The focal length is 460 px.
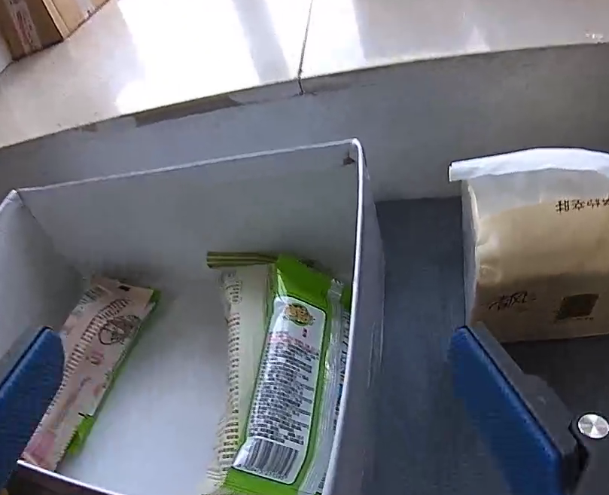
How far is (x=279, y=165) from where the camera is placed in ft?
0.915

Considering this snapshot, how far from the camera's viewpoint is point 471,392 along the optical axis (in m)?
0.101

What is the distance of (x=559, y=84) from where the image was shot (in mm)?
285

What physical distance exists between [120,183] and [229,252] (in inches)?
3.72

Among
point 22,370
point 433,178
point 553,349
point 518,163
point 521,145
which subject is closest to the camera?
point 22,370

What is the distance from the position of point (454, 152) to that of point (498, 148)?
0.120 ft

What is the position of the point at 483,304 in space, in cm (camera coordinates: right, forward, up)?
(10.1, 24.7, -3.4)

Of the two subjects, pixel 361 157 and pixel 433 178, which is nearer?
pixel 361 157

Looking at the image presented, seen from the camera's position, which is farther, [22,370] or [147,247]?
[147,247]

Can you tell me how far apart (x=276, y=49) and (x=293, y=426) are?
0.940ft

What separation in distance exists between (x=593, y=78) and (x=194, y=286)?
1.161 feet

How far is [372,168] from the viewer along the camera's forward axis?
0.364 m

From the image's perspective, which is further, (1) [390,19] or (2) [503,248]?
(1) [390,19]

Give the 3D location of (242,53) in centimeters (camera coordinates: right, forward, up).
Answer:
(-5.1, 36.9, 16.6)

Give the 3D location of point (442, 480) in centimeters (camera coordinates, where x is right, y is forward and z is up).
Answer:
(8.2, 23.5, -13.5)

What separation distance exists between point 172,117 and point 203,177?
0.086 meters

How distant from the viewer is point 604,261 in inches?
8.43

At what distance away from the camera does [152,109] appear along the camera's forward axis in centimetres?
34.2

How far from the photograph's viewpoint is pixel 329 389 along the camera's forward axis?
257 millimetres

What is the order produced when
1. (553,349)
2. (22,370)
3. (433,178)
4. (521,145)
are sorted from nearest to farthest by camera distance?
(22,370)
(553,349)
(521,145)
(433,178)

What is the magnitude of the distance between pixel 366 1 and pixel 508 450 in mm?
408

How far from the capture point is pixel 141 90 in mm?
373

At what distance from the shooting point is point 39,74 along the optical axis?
52.4cm
